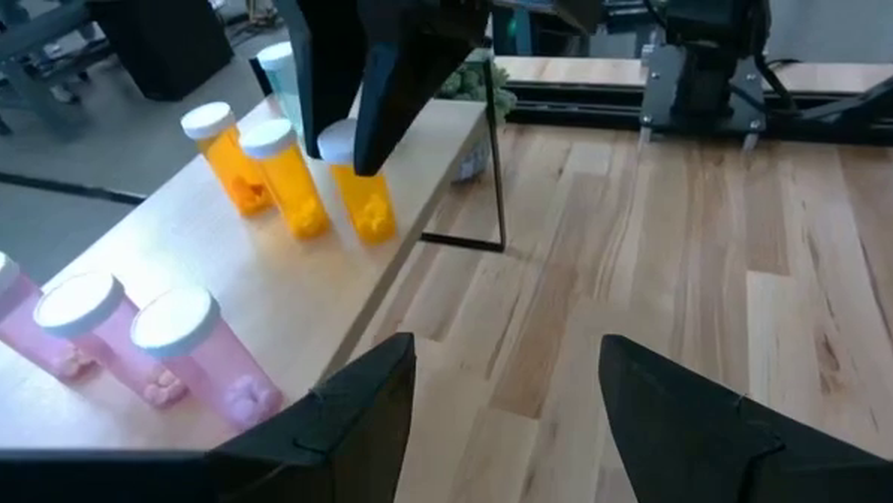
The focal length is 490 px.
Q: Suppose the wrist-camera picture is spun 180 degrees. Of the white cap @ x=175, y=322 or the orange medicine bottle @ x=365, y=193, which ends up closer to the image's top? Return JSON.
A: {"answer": "the white cap"}
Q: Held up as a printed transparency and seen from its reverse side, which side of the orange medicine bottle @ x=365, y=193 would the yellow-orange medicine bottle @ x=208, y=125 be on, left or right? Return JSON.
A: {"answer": "right"}
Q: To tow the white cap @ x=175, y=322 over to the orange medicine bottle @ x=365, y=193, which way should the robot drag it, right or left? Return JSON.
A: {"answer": "right"}
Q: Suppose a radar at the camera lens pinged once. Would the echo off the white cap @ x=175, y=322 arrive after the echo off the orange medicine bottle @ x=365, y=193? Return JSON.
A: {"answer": "no"}
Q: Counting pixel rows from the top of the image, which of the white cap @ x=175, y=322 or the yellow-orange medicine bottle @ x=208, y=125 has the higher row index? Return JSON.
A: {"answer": "the white cap"}
